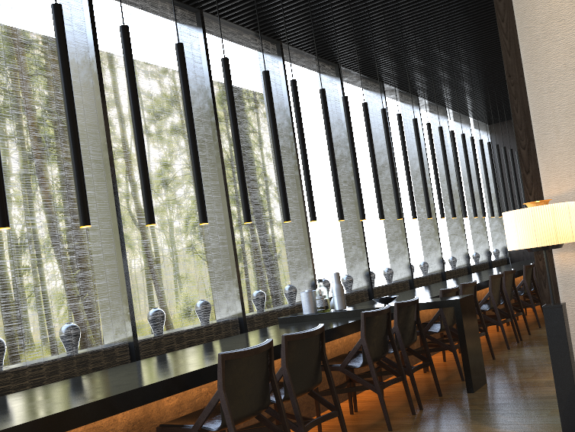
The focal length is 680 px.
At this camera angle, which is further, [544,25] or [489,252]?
[489,252]

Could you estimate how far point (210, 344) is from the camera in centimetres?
523

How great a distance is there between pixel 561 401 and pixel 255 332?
2872 mm

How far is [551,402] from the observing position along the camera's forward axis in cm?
465

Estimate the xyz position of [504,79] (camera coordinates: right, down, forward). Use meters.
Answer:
(3.77, -2.36, 11.73)

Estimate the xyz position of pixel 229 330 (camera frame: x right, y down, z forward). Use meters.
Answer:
(-0.57, 1.13, 6.63)

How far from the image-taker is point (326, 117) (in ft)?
21.0

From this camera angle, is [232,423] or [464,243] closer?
[232,423]

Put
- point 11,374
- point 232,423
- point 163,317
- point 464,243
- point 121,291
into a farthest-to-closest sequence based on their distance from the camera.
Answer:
point 464,243
point 163,317
point 121,291
point 11,374
point 232,423

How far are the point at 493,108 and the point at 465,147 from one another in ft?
14.9

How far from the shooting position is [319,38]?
27.5ft

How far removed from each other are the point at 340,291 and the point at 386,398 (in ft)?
3.41

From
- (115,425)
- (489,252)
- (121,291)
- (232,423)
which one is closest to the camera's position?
(232,423)

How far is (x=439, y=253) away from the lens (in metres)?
11.8

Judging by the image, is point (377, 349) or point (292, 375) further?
point (377, 349)

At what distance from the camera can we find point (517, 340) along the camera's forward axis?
24.9 feet

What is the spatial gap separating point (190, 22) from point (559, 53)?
13.6 feet

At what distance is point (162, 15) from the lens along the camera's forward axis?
6.97m

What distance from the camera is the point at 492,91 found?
40.9 feet

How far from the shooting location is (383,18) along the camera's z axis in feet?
26.0

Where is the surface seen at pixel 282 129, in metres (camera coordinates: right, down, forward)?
(-0.06, -1.03, 8.10)

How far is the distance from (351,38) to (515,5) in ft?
15.3

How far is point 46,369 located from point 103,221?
1339 millimetres
